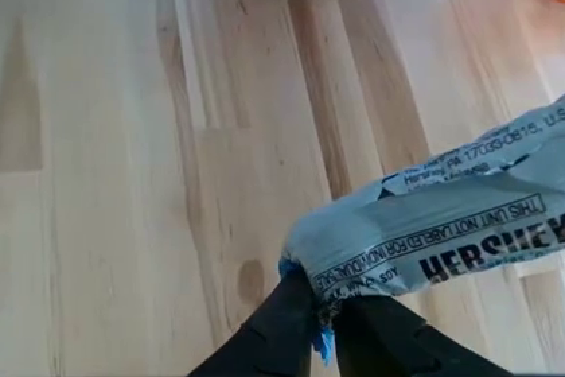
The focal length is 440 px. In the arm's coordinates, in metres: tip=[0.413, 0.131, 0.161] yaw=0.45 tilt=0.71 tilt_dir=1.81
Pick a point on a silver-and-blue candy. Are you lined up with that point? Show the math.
Silver-and-blue candy: at (479, 226)
Spot straight below the gripper: (328, 287)
Offset right in the image ~ 0.023 m
Offset up in the image ~ 0.008 m
Image right, in the arm's axes = (cos(yaw), sin(yaw)) = (cos(0.45), sin(0.45)) = (0.900, 0.435)
Image up, in the arm's axes = (-sin(yaw), cos(yaw)) = (-0.435, 0.900)
Move = offset right * image right + offset up * image up = 0.023 * (0.900, 0.435) + 0.008 * (-0.435, 0.900) = (0.017, 0.017) m
New position = tip + move = (0.413, 0.131) + (0.017, 0.017) = (0.430, 0.148) m
Distance to move = sqrt(0.017**2 + 0.017**2) = 0.024 m
Lined up (within 0.02 m)? 0.024 >= 0.02, so no
